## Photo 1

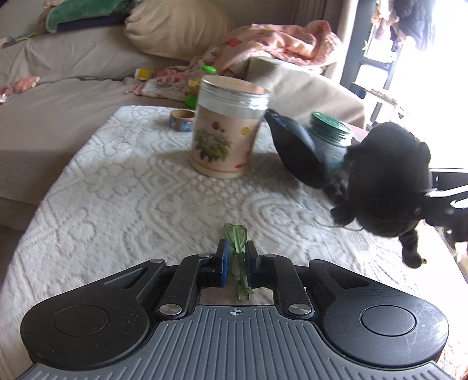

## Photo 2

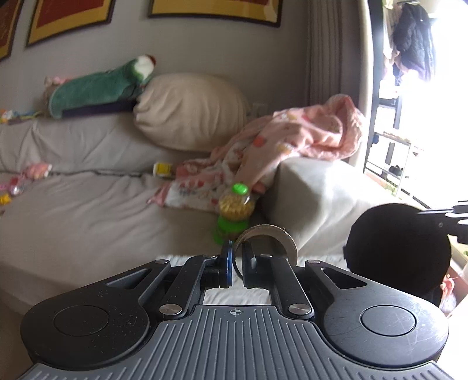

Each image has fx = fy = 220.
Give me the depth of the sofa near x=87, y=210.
~55.2 centimetres
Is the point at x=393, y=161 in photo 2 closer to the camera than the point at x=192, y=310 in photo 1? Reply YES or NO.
NO
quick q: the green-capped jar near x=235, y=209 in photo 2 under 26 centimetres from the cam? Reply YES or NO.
NO
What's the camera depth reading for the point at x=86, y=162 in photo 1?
~20.8 centimetres
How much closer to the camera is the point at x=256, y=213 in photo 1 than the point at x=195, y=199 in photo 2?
45.1 centimetres
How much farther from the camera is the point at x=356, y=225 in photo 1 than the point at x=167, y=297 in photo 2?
17.0 centimetres
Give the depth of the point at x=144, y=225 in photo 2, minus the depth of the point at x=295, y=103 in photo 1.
14.7 centimetres
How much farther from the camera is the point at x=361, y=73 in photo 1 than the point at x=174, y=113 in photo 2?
161.1 centimetres
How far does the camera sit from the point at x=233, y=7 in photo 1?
~83.2 centimetres
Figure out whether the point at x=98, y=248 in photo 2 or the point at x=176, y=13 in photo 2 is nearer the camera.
The point at x=98, y=248 in photo 2
